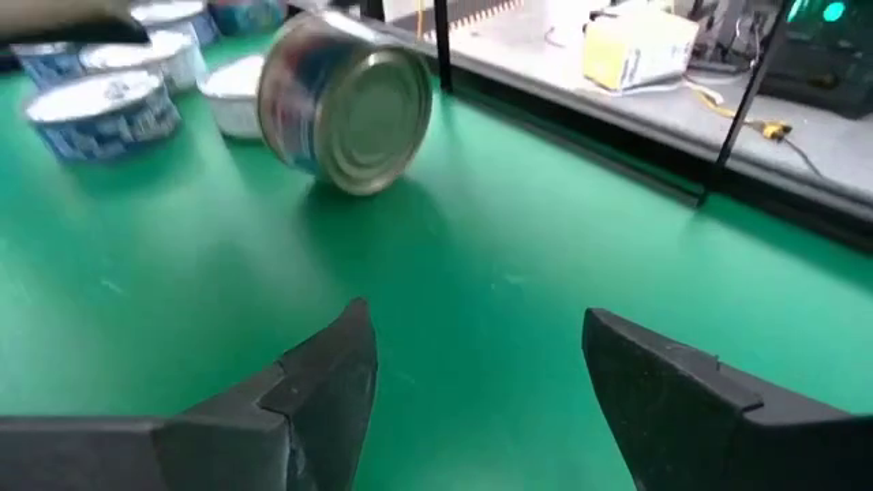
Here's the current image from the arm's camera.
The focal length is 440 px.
> If the true camera distance of the blue-labelled salmon can at pixel (344,89) were mistakenly recorded as the distance of the silver can at pixel (228,87), would the recorded value for the silver can at pixel (228,87) be too high or too low?
too low
> Would the silver can at pixel (228,87) take up less of the picture if it were relocated to the blue-labelled salmon can at pixel (344,89)'s position?
no
> Suppose a sheet of paper hides the photo's right half. Would most of the blue salmon tin at pixel (107,113) be hidden?
no
